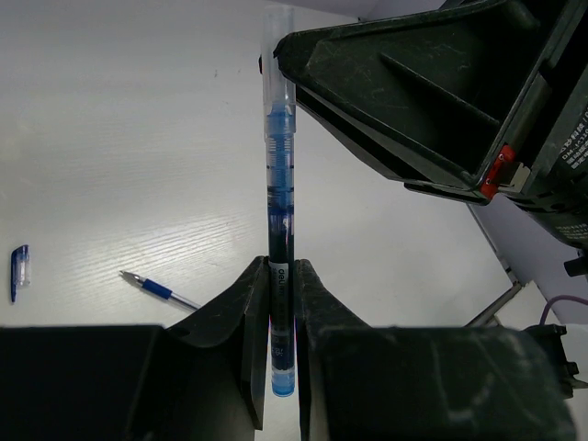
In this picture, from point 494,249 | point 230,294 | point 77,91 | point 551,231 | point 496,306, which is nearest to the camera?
point 230,294

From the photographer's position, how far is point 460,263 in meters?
0.655

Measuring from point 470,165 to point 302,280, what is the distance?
2.88 inches

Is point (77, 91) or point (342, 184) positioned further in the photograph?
point (342, 184)

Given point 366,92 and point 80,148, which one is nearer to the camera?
point 366,92

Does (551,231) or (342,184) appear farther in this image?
(342,184)

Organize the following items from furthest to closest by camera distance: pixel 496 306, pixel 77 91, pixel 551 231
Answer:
pixel 496 306 → pixel 77 91 → pixel 551 231

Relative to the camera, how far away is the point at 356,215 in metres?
0.567

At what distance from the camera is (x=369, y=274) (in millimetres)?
527

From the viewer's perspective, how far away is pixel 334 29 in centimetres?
11.3

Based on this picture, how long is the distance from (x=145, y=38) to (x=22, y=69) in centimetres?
16.9

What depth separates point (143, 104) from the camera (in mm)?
455

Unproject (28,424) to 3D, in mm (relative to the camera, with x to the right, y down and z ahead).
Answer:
(-22, 16, 29)

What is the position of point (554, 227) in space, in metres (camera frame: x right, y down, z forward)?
(0.140, 0.001, 0.194)

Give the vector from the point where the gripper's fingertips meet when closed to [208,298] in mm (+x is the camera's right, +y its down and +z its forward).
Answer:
(-90, 62, 241)

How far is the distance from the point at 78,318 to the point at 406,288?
0.434 meters

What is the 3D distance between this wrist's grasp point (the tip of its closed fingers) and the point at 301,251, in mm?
333

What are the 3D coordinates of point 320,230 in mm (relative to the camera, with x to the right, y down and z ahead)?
(33, 6, 513)

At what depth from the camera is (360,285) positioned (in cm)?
50.9

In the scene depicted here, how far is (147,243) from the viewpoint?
0.382 m

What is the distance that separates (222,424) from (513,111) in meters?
0.132

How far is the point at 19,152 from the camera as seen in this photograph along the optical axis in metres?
0.356

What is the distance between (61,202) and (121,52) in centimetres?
23.7

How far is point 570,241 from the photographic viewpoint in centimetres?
20.1

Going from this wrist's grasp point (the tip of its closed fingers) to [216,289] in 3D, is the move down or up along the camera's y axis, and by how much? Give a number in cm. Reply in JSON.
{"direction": "down", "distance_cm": 5.5}

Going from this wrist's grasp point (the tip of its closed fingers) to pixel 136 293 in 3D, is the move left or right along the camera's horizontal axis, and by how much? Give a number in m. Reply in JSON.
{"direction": "left", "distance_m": 0.153}
